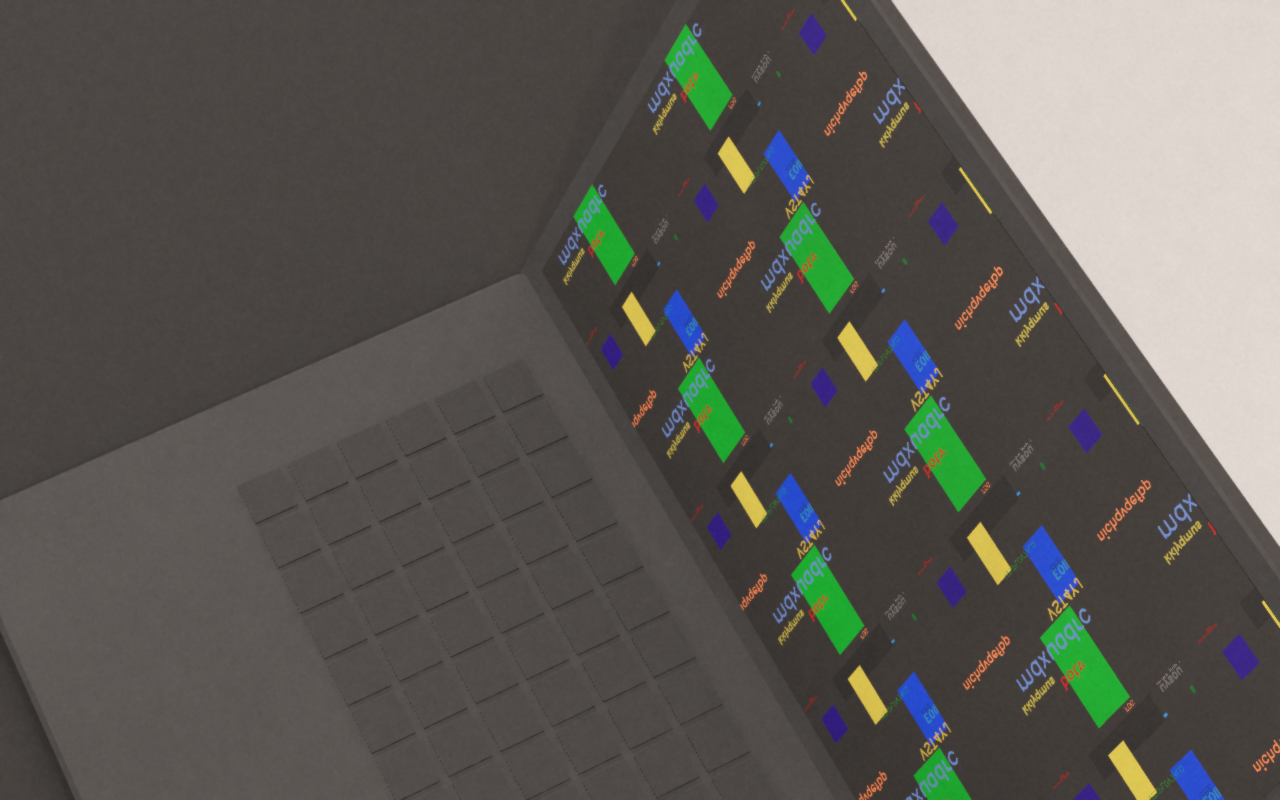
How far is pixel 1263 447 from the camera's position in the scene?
1.642 meters

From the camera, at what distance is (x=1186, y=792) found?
0.735m

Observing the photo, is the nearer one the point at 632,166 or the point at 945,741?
the point at 945,741

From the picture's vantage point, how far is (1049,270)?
748 millimetres

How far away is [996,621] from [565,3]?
35.7 centimetres

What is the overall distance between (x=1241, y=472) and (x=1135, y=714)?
919 millimetres

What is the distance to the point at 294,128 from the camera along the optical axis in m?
1.000

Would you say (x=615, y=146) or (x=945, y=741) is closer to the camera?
(x=945, y=741)

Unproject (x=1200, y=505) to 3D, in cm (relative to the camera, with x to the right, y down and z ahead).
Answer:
(15.3, 2.9, 71.6)

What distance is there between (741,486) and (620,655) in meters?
0.070

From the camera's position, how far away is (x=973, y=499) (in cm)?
78.6

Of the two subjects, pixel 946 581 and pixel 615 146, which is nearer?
pixel 946 581

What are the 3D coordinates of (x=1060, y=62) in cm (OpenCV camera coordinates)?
(28.6, -22.9, 178.5)

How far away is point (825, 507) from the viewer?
0.840m

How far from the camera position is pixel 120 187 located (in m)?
0.987

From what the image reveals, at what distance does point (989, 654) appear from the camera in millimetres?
790

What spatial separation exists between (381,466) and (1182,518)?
0.308 metres

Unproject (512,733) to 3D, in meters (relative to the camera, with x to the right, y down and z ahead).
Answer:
(-0.042, 0.110, 0.868)

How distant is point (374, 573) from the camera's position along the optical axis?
2.938ft

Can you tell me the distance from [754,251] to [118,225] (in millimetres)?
265

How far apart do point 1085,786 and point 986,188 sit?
0.177m
